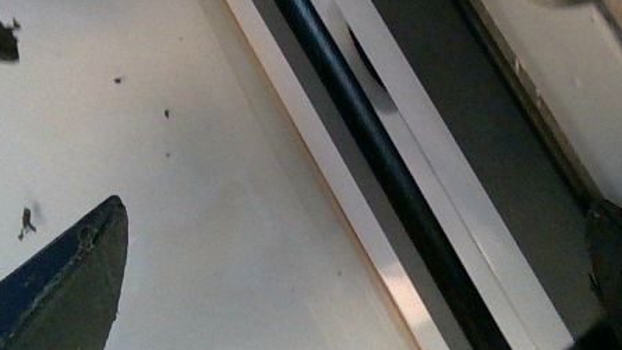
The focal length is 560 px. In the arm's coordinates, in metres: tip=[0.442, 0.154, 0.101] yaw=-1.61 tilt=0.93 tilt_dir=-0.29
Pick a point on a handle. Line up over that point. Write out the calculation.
Handle: pixel (325, 60)
Going straight down, the gripper lands at: (204, 267)
Error right in the image ≈ -0.006 m (as if seen from straight overhead; perspective puts the point's pixel right of the landing spot)
Error up in the image ≈ 0.030 m
Image right, in the arm's axes = (cos(yaw), sin(yaw)) = (cos(-1.61), sin(-1.61)) = (-0.039, -0.999)
Image up, in the arm's axes = (-sin(yaw), cos(yaw)) = (0.999, -0.039)
Move = error right × image right + error up × image up = -0.006 × (-0.039, -0.999) + 0.030 × (0.999, -0.039) = (0.030, 0.005) m
New position = tip + move = (0.442, 0.154) + (0.030, 0.005) = (0.472, 0.159) m
Distance to move = √(0.030² + 0.005²) = 0.030 m
Lined up before the move (within 0.02 m)? 0.030 ≥ 0.02, so no
